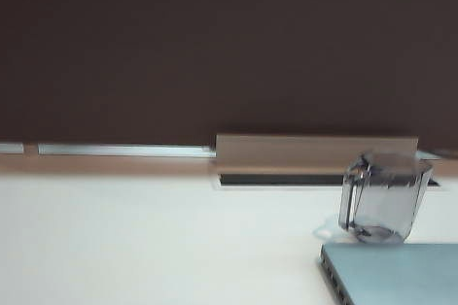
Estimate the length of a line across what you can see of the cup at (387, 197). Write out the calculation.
Real size ≈ 9.1 cm
Endpoints: (341, 193), (421, 201)
Size in pixels = √((421 - 341)² + (201 - 193)²) = 80 px
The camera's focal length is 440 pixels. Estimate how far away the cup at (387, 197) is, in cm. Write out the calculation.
Distance from the camera = focal length × real size / size in pixels = 440 × 9.1 / 80 = 50.0 cm
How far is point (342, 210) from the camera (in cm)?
53.6
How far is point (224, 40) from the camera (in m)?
0.71
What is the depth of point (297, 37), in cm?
71.9
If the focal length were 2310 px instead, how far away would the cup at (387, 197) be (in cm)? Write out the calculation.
Distance from the camera = focal length × real size / size in pixels = 2310 × 9.1 / 80 = 262.8 cm
